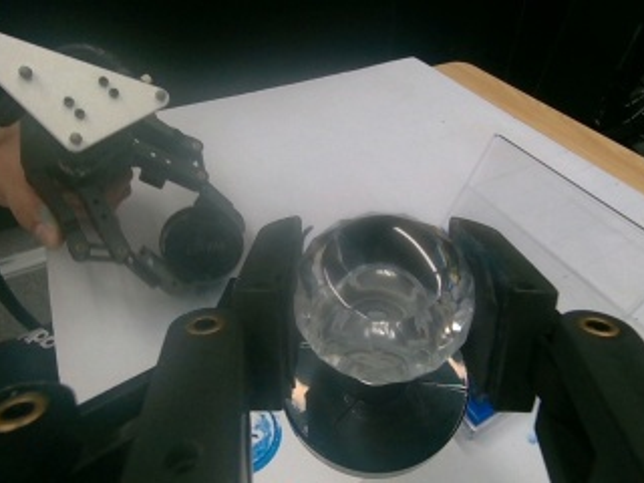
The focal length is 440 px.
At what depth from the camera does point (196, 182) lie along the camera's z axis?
0.311 meters

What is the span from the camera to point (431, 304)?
8.4 centimetres

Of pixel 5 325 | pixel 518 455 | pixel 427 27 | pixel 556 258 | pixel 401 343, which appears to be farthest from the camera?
pixel 427 27

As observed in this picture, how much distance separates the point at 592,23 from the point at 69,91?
1570mm

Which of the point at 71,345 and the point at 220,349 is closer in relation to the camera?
the point at 220,349

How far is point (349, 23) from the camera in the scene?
1204mm

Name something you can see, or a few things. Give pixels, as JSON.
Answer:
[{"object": "clear faceted stamp", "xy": [383, 298]}]

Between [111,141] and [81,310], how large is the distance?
0.393 feet

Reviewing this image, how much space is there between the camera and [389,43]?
1321 millimetres

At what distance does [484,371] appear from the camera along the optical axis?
81 millimetres

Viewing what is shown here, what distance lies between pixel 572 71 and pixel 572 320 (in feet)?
5.466

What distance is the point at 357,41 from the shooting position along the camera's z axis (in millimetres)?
1252

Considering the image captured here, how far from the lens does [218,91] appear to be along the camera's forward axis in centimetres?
110.3

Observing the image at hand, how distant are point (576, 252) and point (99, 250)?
0.297 metres

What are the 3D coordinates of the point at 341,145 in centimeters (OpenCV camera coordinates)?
(2.0, -10.0, 45.9)

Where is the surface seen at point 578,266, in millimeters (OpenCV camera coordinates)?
(163, 16, 270)

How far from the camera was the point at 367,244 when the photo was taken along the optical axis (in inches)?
3.62

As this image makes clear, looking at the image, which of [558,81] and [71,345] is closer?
[71,345]
